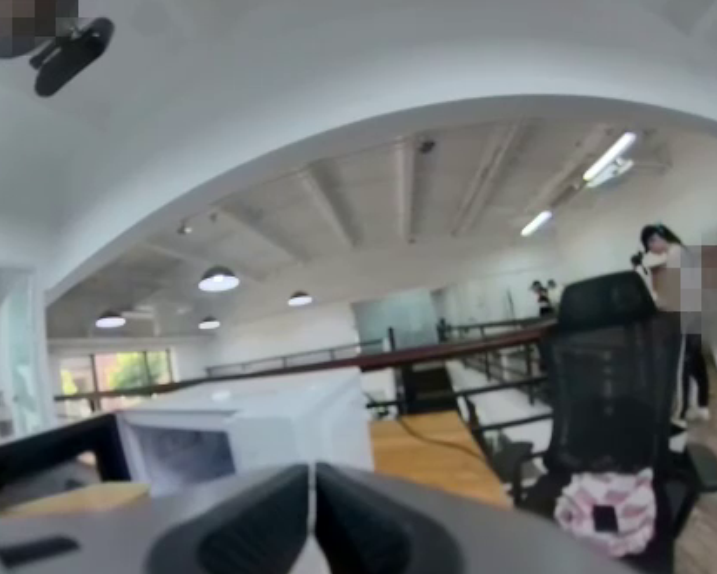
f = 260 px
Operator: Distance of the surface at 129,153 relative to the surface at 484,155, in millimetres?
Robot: About 4527 millimetres
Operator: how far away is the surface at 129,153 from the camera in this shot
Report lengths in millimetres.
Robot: About 1668 millimetres
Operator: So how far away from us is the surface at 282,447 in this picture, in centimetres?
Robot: About 22.4 centimetres
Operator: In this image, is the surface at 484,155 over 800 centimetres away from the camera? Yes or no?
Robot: No
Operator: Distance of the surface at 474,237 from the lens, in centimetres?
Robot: About 563.1 centimetres
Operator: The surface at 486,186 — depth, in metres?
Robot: About 4.483 metres
